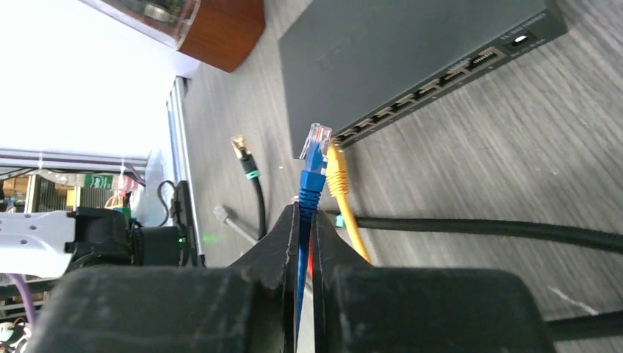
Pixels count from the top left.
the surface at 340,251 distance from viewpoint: 9.1cm
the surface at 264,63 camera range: 32.2cm
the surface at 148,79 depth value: 58.6cm
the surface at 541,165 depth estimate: 12.9cm
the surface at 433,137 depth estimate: 16.8cm
